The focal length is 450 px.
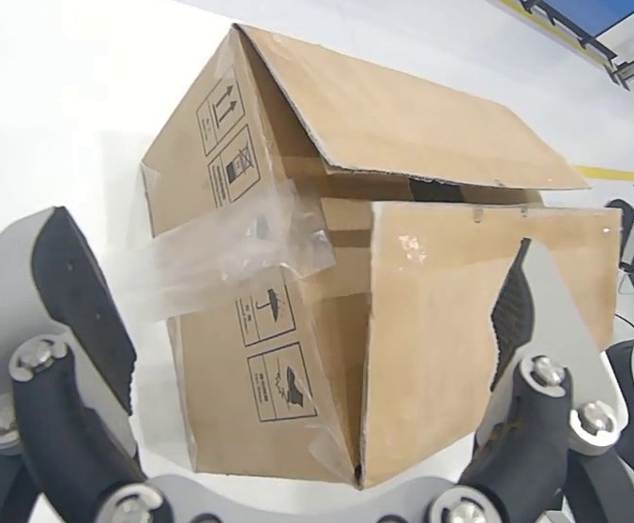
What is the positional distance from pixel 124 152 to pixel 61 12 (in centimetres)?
13.6

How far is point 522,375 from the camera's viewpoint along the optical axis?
0.08 m

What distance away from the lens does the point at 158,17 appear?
1.334ft

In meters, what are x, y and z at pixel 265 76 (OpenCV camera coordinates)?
(-0.028, -0.102, 0.238)

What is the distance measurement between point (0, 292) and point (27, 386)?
0.068 ft

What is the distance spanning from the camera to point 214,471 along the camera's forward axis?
0.956ft

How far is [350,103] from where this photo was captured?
0.23 metres

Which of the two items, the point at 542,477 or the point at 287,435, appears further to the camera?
the point at 287,435

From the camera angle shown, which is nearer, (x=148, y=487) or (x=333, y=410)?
(x=148, y=487)

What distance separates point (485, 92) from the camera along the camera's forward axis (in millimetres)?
2523

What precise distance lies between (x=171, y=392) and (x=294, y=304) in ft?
0.50

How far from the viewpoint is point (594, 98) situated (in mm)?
4043

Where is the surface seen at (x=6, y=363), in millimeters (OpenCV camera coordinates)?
(-58, 19, 81)

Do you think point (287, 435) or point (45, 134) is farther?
point (45, 134)

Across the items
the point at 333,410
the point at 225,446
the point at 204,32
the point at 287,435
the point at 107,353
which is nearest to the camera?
the point at 107,353

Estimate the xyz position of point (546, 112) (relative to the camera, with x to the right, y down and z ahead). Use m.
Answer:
(1.580, -1.030, 3.038)

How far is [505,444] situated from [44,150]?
0.35m

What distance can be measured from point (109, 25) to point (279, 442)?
37.1 centimetres

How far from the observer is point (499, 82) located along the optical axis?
2.70 m

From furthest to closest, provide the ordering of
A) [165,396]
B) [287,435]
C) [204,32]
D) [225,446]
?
1. [204,32]
2. [165,396]
3. [225,446]
4. [287,435]

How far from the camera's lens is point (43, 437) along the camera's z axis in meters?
0.07

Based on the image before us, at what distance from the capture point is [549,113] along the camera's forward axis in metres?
3.07
